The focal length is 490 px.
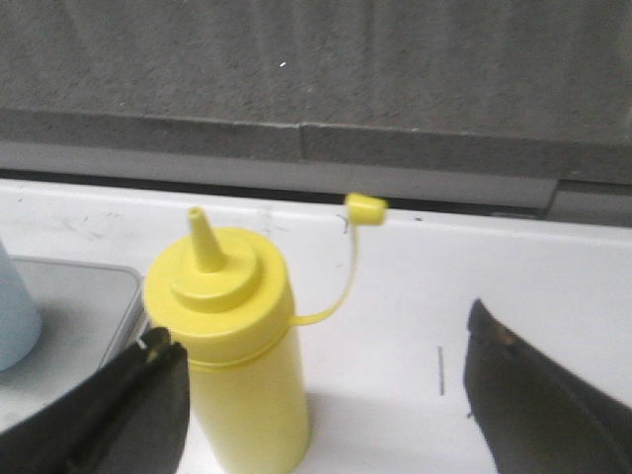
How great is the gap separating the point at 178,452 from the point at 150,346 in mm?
30

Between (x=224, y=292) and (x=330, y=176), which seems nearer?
(x=224, y=292)

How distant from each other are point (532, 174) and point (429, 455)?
0.240 metres

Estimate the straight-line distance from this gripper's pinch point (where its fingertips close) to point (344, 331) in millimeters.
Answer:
258

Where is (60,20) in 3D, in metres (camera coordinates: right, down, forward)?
(-0.302, -0.246, 0.588)

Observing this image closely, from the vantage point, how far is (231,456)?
261mm

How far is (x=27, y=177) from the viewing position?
1.705ft

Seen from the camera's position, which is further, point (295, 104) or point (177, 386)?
point (295, 104)

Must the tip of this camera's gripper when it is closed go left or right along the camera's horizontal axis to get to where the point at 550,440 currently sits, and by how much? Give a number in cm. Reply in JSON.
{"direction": "right", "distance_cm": 3.4}

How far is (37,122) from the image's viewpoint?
0.451 meters

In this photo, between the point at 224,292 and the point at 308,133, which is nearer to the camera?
the point at 224,292

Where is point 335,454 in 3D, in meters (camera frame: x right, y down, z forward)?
(0.014, 0.142, 0.304)

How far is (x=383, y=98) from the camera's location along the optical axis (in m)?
0.436

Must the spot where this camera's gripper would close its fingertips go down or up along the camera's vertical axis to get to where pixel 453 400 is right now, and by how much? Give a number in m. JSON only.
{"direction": "down", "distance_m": 0.085}

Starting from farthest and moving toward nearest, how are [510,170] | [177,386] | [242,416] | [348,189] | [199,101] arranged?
[348,189], [199,101], [510,170], [242,416], [177,386]

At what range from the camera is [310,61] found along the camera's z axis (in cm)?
49.2

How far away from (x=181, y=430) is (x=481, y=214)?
0.404m

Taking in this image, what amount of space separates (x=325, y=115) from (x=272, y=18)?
0.735ft

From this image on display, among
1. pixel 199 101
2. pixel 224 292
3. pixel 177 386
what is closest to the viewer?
pixel 177 386

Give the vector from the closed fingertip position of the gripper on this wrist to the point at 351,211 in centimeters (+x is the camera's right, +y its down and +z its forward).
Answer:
(0.9, -3.6, 3.3)

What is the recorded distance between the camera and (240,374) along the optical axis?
200 millimetres

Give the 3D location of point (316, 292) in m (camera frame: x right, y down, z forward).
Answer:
(0.003, 0.055, 0.396)

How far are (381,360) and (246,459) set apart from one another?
12.5 centimetres

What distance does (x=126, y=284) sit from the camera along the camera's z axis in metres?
0.363

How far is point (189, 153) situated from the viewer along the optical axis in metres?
0.448

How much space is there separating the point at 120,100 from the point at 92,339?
22.4cm

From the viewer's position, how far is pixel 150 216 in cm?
46.7
